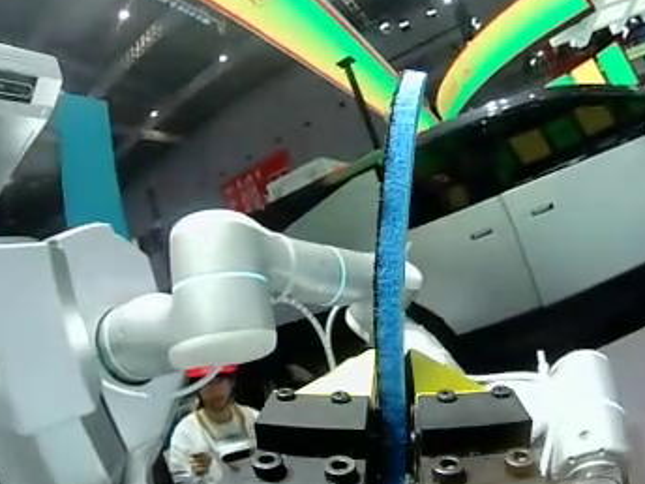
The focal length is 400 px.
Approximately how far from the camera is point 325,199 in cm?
299.2

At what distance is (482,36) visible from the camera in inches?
219.07

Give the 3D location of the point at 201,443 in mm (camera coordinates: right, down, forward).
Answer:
(-477, 753, 1311)

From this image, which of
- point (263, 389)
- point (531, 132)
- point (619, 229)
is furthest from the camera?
point (263, 389)

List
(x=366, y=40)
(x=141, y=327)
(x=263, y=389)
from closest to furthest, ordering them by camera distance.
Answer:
1. (x=141, y=327)
2. (x=263, y=389)
3. (x=366, y=40)

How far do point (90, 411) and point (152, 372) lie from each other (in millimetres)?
135

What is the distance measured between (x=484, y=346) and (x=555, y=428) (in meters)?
2.312

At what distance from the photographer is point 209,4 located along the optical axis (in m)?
4.514

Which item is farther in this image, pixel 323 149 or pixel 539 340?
pixel 323 149

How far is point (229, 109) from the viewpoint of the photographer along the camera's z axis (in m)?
6.766

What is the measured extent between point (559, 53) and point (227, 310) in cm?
706.8

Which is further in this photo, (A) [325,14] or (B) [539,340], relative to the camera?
(A) [325,14]

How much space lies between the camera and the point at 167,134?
6.775 metres

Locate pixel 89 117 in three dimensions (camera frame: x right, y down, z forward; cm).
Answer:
(-169.2, -81.9, 237.0)

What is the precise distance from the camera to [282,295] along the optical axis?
1.814 feet

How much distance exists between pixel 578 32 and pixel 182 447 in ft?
24.864

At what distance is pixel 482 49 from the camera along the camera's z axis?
5589mm

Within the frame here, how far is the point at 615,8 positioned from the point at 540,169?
19.437 ft

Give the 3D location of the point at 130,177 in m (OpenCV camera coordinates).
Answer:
(-3.714, -1.138, 6.905)

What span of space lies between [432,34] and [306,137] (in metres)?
2.855

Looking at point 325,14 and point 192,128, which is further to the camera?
point 192,128

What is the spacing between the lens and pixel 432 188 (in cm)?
262.4

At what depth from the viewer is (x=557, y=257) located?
7.208 ft
